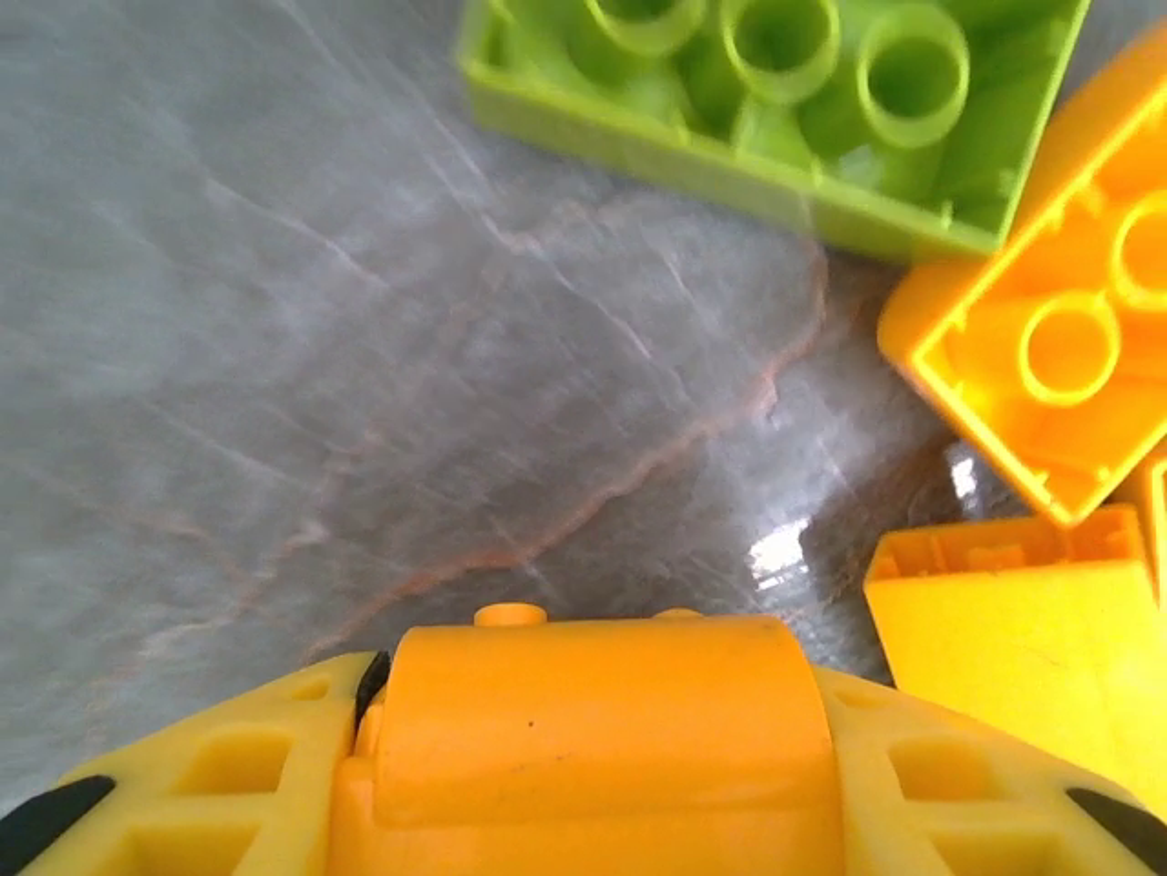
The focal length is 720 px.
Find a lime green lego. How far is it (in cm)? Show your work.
Pixel: (872, 126)
Edge pixels: (500, 130), (1040, 130)
Apparent span = 1040 - 500 = 540 px
True span ≈ 6.3 cm
Distance from the camera = focal length * true span / apparent span = 720 * 6.3 / 540 = 8.4 cm
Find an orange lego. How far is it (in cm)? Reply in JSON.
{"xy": [1034, 345], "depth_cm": 8.8}
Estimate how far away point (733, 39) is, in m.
0.08
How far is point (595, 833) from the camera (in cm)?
5.7
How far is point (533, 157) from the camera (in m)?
0.10
